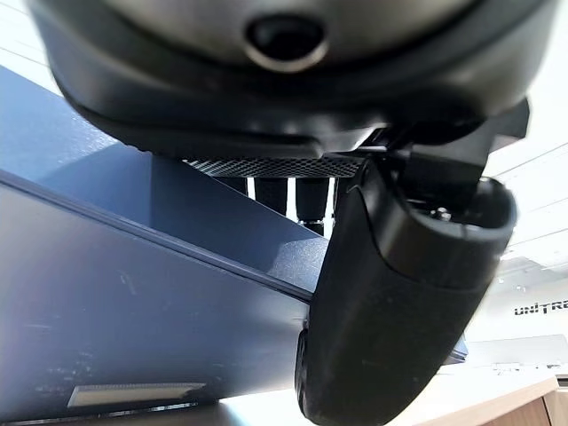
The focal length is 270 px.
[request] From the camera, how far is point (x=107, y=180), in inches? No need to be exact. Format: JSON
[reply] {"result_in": 3}
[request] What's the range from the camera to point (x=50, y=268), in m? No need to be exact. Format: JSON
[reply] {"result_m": 0.08}
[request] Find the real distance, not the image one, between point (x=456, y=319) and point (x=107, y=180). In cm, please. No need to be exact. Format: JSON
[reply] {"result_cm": 10}
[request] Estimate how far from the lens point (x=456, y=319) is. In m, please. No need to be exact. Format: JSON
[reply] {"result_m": 0.06}
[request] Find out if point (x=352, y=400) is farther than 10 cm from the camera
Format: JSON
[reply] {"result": false}
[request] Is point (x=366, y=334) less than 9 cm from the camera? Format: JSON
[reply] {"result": true}
